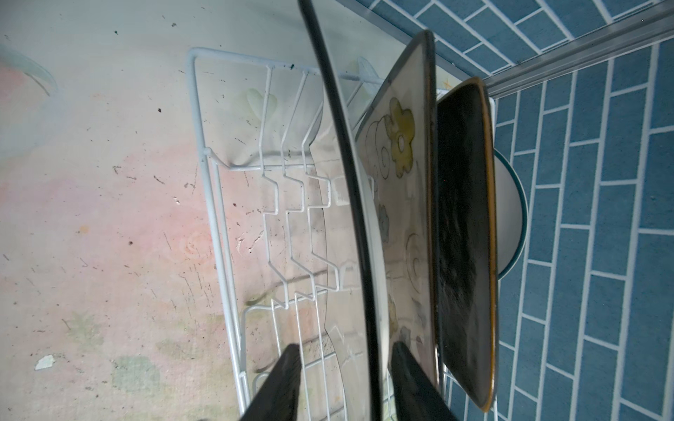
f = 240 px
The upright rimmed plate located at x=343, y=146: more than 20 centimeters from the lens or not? no
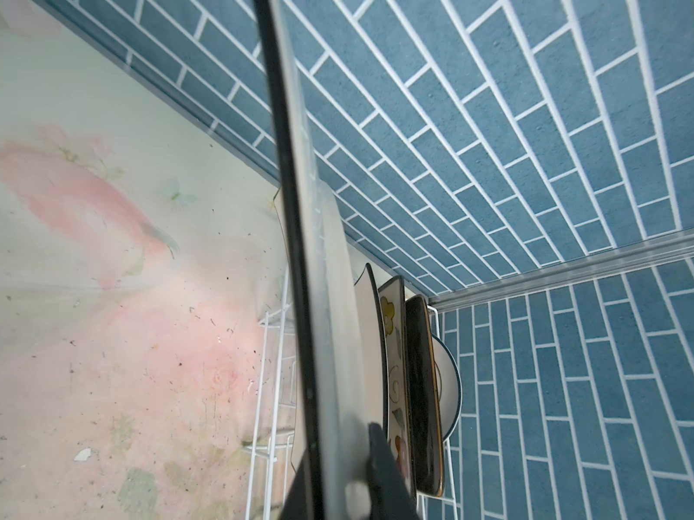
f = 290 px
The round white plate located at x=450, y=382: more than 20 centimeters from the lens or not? yes
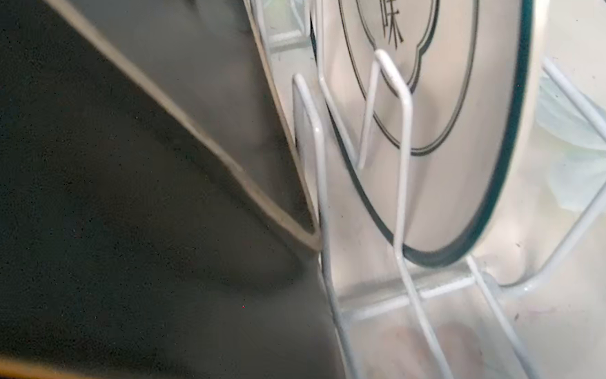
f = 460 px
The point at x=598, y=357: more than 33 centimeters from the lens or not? no
